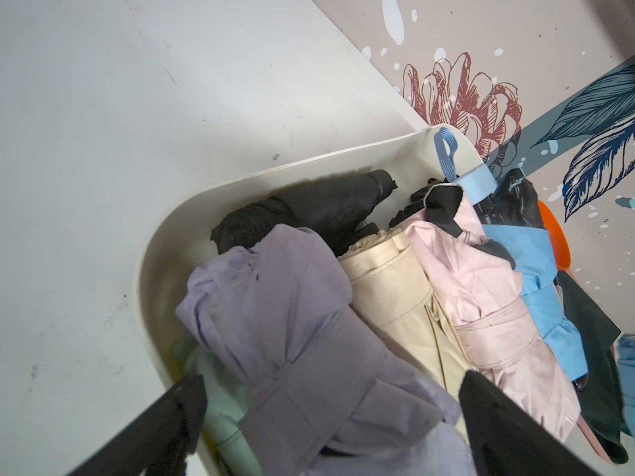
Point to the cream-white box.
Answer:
(155, 263)

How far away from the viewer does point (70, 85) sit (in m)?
0.195

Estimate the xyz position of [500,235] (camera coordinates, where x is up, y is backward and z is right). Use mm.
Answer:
(2, -204, 146)

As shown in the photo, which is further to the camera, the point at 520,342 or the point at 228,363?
the point at 520,342

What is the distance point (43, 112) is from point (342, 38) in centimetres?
36.9

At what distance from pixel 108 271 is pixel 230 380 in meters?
0.106

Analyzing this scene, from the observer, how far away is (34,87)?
0.605ft

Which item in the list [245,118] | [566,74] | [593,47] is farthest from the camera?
[566,74]

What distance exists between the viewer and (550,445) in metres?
0.060

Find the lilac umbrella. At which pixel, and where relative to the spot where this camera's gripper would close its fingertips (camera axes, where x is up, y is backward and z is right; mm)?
(287,330), offset (14, -14, -18)

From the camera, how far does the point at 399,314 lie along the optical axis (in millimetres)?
147

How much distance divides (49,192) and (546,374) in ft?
1.089

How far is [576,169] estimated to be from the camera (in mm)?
457

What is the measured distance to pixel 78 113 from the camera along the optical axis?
19.2cm

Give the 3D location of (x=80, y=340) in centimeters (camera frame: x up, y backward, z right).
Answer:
(-5.2, -15.4, -12.8)

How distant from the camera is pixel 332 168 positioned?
201 mm

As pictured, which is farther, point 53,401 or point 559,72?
point 559,72

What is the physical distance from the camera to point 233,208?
0.164 m

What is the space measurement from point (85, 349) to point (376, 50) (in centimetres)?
50.9
